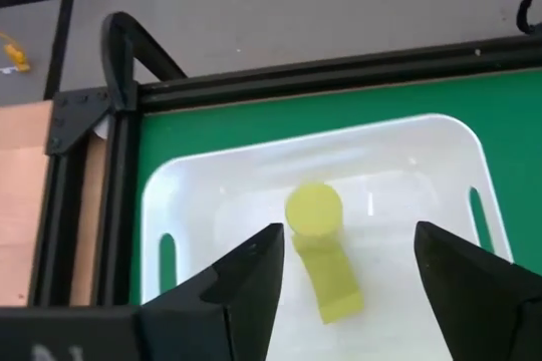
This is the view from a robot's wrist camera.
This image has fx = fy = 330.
Is the white tray at column 197, row 215 outside the sphere of radius 10 centimetres centered on the gripper fingertips? -> yes
one word, left or right: which side of the white tray at column 197, row 215 is the lime bar at column 333, row 279 on in the picture? -> right
Assuming the lime bar at column 333, row 279 stays put, should the white tray at column 197, row 215 be carried down or up in the picture to reach it? -> down
